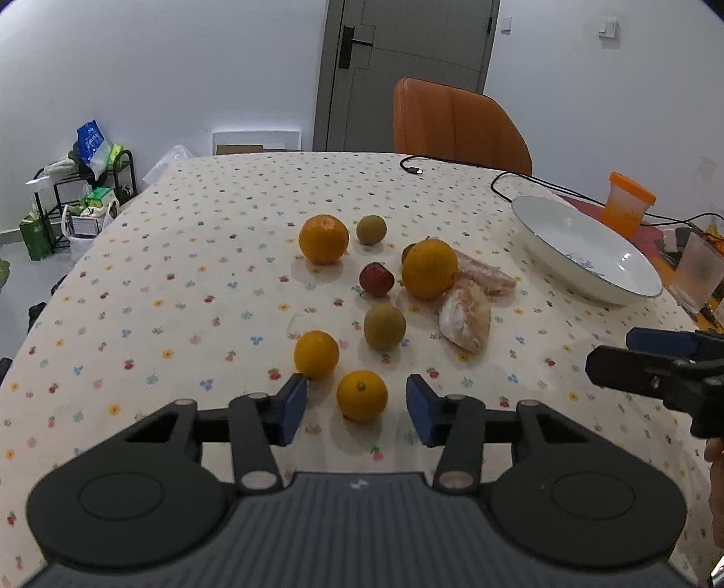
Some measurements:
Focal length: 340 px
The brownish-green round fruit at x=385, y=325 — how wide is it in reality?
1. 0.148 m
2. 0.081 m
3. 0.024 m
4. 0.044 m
3
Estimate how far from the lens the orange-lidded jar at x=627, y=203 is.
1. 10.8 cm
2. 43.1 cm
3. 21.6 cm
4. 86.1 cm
2
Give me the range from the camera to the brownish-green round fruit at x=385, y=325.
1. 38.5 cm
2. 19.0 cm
2
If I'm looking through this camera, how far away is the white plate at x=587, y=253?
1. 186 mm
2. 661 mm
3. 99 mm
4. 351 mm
4
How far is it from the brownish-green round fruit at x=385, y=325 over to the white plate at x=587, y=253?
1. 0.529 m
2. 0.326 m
2
